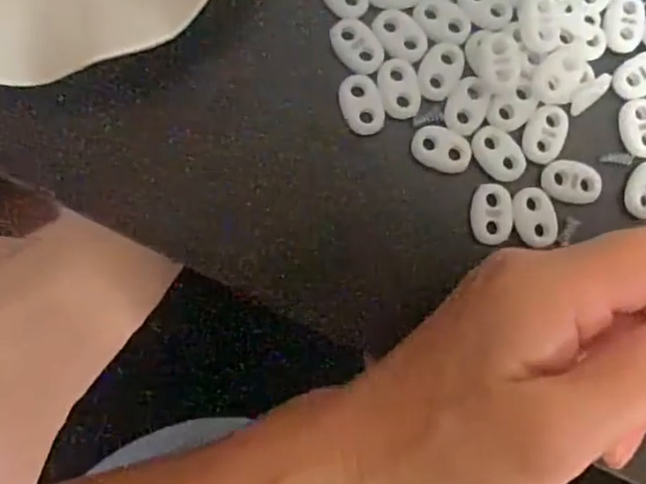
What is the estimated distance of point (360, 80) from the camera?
23.9 cm

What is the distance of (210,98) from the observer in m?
0.24

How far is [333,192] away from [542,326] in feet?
0.34

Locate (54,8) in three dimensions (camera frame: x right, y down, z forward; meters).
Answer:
(-0.093, -0.082, 0.228)

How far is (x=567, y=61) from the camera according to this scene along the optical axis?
0.766 ft

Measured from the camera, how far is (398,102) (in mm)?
239

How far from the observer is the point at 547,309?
171mm

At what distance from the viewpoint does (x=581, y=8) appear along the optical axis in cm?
24.0

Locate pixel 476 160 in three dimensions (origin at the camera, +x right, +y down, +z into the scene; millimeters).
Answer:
(58, -31, 240)

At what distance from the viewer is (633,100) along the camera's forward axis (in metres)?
0.24

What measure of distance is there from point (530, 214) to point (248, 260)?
0.11 m

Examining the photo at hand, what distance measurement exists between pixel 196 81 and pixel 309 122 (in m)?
0.04

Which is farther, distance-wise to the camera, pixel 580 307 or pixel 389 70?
pixel 389 70

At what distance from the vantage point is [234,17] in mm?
237

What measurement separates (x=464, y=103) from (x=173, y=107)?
10.7cm

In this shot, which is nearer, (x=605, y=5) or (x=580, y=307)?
(x=580, y=307)

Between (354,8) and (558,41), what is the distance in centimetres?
7.8

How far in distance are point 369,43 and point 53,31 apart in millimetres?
110

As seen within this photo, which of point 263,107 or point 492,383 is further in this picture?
point 263,107

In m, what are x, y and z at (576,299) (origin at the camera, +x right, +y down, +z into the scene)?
(0.068, 0.015, 0.172)

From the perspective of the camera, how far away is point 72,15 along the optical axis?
0.748 feet
